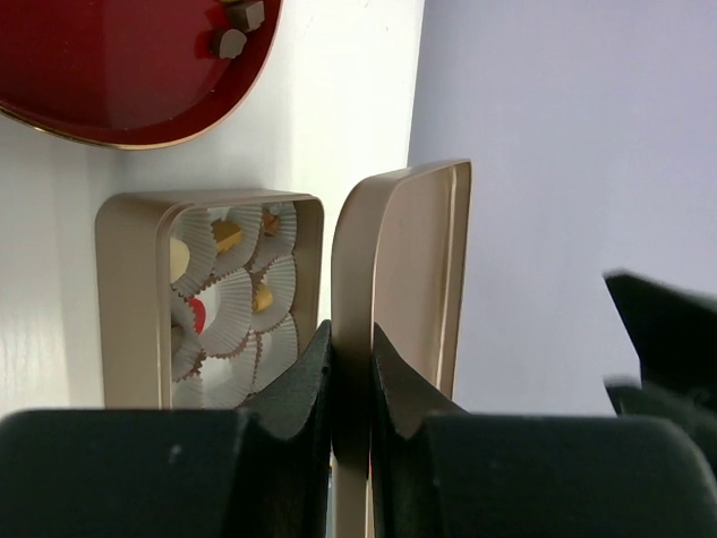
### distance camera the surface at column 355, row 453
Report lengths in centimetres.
approx. 11.4 centimeters

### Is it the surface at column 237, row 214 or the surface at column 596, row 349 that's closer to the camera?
the surface at column 237, row 214

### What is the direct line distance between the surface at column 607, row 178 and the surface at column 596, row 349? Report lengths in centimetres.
approx. 29.4 centimeters

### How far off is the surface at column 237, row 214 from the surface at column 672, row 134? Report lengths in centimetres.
approx. 67.9 centimeters

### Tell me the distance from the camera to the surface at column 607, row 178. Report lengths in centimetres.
approx. 72.4 centimeters

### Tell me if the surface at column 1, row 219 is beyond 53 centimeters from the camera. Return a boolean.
false

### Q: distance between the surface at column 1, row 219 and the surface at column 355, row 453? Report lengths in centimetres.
approx. 22.3 centimeters

